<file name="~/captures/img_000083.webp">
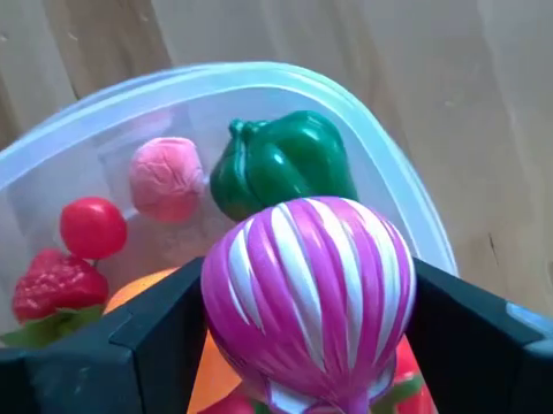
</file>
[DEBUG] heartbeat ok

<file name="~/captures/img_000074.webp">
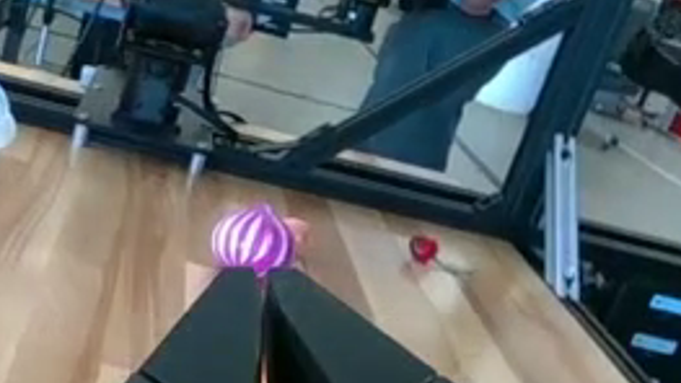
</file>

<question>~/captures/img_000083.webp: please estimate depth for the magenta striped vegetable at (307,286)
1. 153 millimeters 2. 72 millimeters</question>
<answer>2.</answer>
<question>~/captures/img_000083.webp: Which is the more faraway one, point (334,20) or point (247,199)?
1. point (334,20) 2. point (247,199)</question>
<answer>1.</answer>
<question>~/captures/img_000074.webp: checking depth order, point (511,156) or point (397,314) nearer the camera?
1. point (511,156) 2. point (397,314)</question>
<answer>2.</answer>
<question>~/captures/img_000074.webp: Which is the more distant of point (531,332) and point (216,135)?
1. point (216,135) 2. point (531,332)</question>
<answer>1.</answer>
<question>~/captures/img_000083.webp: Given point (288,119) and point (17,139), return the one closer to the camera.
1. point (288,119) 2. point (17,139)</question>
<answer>1.</answer>
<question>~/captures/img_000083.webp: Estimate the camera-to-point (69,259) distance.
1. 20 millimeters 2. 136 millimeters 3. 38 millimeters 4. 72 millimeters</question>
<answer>2.</answer>
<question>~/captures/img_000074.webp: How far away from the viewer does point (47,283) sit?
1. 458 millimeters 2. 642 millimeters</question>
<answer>1.</answer>
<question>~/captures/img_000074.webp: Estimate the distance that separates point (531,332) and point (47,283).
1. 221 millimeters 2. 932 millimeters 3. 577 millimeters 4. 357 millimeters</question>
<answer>4.</answer>
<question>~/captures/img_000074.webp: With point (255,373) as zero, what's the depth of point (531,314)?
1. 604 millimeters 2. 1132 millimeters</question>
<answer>1.</answer>
